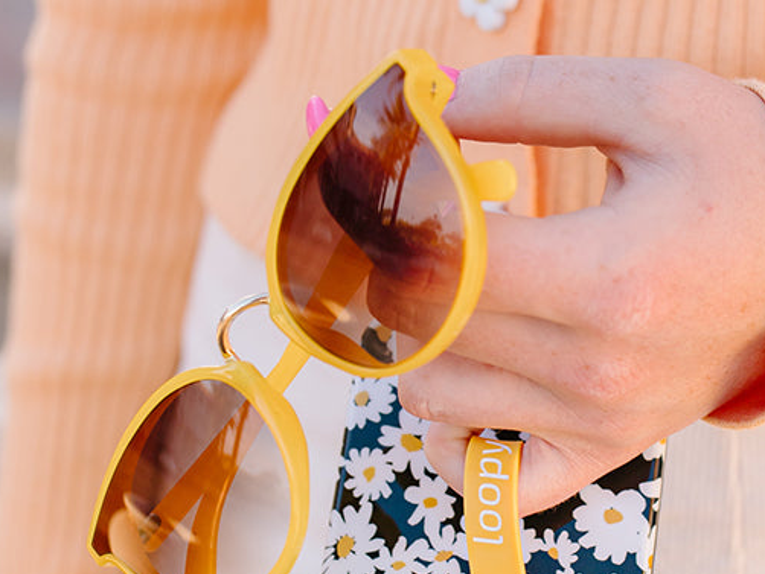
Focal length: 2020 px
As far as I can tell, the yellow sunglasses frame @ column 304, row 346 is 42.8 cm from the camera.
The estimated depth of the tinted sunglasses lens @ column 372, row 233 from the camera is 42.9 cm.
In the comparison between the surface at column 761, row 340 and the surface at column 112, row 367, the closer to the camera is the surface at column 761, row 340.
In camera coordinates, the sunglasses have a depth of 43.4 cm.
